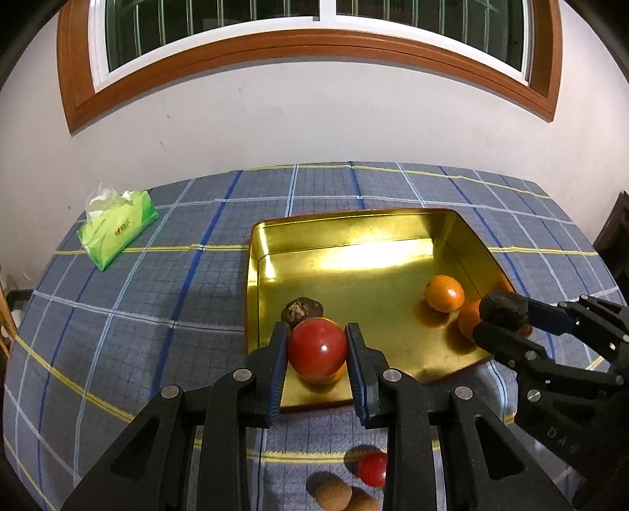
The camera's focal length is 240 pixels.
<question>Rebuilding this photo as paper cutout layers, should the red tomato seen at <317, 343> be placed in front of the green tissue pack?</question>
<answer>yes</answer>
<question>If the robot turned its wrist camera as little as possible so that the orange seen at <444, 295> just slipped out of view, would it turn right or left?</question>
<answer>left</answer>
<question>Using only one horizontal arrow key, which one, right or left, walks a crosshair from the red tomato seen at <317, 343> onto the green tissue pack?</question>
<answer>left</answer>
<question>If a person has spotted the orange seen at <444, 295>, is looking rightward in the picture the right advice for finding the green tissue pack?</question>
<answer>no</answer>
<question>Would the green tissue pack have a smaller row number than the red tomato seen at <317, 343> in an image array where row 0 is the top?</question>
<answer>yes</answer>
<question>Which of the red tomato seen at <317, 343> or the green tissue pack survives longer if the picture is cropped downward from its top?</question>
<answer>the red tomato</answer>
